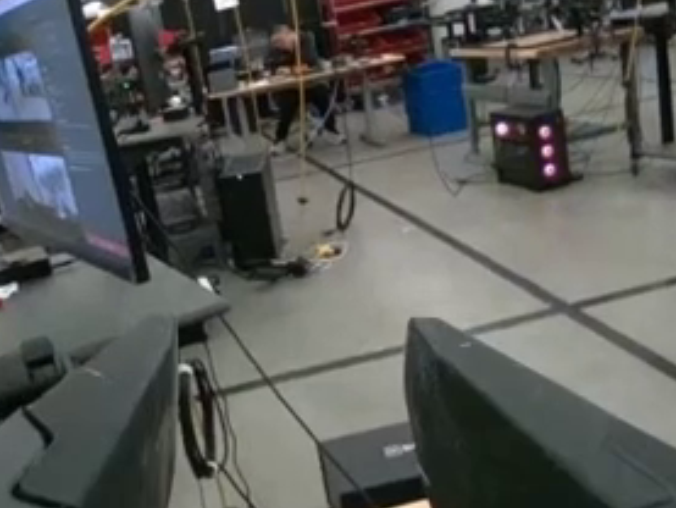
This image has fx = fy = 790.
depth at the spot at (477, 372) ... 0.1 m.
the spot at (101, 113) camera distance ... 1.0 m.
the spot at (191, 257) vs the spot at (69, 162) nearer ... The spot at (69, 162).
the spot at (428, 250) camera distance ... 4.4 m.
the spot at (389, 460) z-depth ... 2.1 m.
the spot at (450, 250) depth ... 4.3 m.
